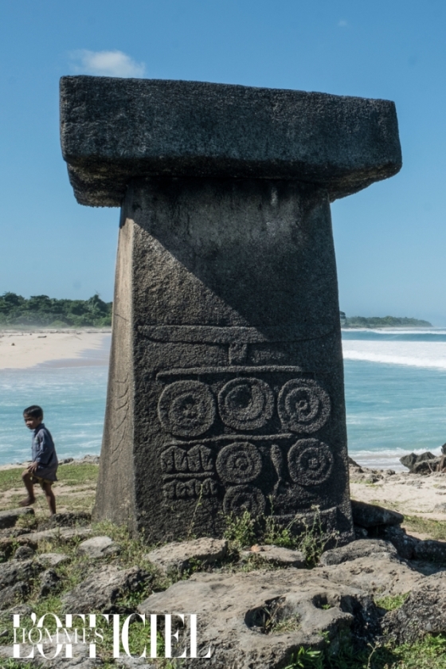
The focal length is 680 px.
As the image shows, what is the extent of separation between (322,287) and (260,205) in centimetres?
59

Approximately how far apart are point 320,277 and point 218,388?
2.92 feet

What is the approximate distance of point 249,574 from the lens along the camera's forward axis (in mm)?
2920

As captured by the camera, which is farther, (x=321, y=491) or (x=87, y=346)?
(x=87, y=346)

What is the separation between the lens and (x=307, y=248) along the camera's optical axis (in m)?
3.93

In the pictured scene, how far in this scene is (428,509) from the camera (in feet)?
21.4

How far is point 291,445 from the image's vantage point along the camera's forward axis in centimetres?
380

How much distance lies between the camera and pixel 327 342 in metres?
3.91

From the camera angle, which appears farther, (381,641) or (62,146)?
(62,146)

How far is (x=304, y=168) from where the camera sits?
372 centimetres

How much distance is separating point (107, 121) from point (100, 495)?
2223 mm

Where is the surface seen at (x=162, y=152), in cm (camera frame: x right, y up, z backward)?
(-31, 94, -349)

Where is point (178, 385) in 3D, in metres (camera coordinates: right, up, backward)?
(-0.24, -0.28, -3.64)

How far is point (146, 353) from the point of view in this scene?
3.63 m

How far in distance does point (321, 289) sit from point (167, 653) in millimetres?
2270

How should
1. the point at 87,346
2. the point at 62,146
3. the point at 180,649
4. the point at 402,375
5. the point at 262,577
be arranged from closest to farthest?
1. the point at 180,649
2. the point at 262,577
3. the point at 62,146
4. the point at 402,375
5. the point at 87,346

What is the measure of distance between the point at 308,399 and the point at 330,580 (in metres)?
1.16

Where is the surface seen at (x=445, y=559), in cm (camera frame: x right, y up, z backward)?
(127, -128, -386)

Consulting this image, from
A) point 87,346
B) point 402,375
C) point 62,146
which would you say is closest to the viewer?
point 62,146

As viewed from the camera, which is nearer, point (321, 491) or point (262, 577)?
point (262, 577)

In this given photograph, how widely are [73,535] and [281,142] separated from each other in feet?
7.91

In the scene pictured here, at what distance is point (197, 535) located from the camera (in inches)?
142

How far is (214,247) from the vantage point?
380 cm
